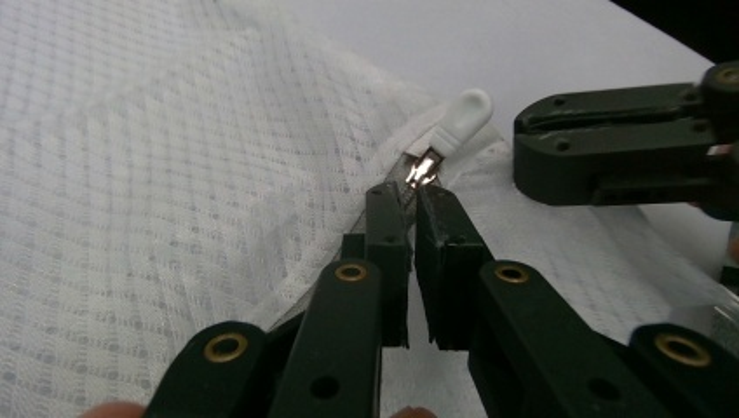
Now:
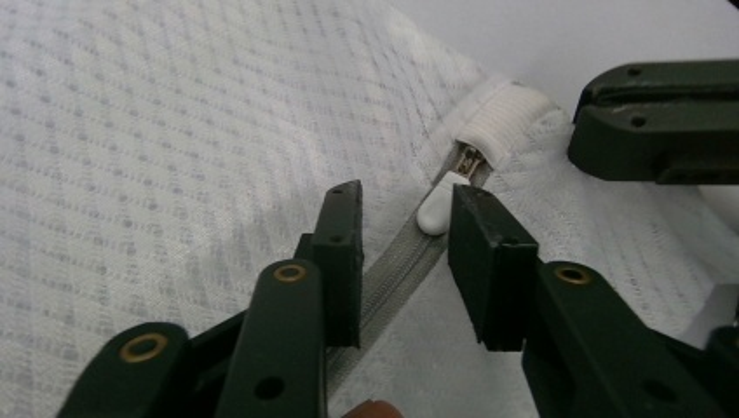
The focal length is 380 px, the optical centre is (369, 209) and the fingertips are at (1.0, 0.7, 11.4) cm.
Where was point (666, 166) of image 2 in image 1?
[596, 187]
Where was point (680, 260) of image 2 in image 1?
[635, 284]
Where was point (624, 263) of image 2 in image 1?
[582, 288]
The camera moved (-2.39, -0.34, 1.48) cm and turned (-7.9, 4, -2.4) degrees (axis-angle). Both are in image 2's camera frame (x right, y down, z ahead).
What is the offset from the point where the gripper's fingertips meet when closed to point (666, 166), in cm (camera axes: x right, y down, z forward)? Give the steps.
Match in image 1: (596, 187)
Lens distortion: small
Without the rotation = (596, 187) rotated by (7.9, -4, 2.4) degrees = (566, 144)
Disparity in x = 566 - 666 = -100 px
Pixels from centre = 566 - 369 = 197 px
Depth = (focal length · move right - pixels from centre · move ahead) / disparity = (380 · (-2.39) - 197 · 1.48) / (-100) = (-908.2 - 291.56) / (-100) = -1199.76 / (-100) = 12.0 cm
Right of the camera = (x - centre x) · depth / focal length = (666 - 369) · 12.0 / 380 = 9.4 cm
Down from the camera = (y - centre y) · depth / focal length = (166 - 209) · 12.0 / 380 = -1.4 cm
From the fingertips = (right, down, depth) - fingertips = (9.4, -1.4, 12.0) - (1.0, 0.7, 11.4) = (8.4, -2.1, 0.6) cm
Between the fingers? no
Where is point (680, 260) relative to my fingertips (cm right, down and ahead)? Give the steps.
Match in image 1: (635, 284)
Lens distortion: small
Without the rotation = (635, 284) rotated by (7.9, -4, 2.4) degrees = (591, 238)
Disparity in x = 591 - 680 = -89 px
Pixels from centre = 591 - 369 = 222 px
Depth = (focal length · move right - pixels from centre · move ahead) / disparity = (380 · (-2.39) - 222 · 1.48) / (-89) = (-908.2 - 328.56) / (-89) = -1236.76 / (-89) = 13.9 cm
Right of the camera = (x - centre x) · depth / focal length = (680 - 369) · 13.9 / 380 = 11.4 cm
Down from the camera = (y - centre y) · depth / focal length = (260 - 209) · 13.9 / 380 = 1.9 cm
From the fingertips = (right, down, depth) - fingertips = (11.4, 1.9, 13.9) - (1.0, 0.7, 11.4) = (10.4, 1.2, 2.5) cm
Between the fingers? no
